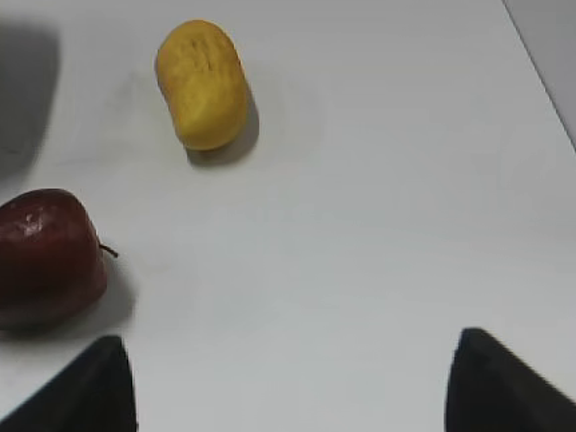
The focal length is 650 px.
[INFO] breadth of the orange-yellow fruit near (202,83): 5.9 cm
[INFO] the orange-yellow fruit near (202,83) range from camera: 46.3 cm
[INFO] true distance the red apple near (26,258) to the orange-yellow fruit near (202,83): 18.3 cm
